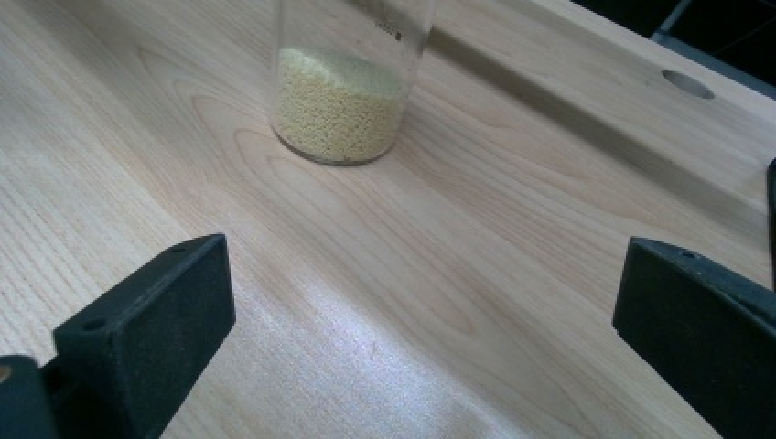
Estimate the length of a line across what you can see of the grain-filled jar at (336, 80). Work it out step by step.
Physical span ≈ 5.3 cm
Opposite edges: (274, 78), (411, 83)
Span in pixels = sqrt((411 - 274)^2 + (83 - 78)^2) = 137 px
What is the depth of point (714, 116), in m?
0.319
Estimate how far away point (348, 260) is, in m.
0.138
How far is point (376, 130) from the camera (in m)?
0.160
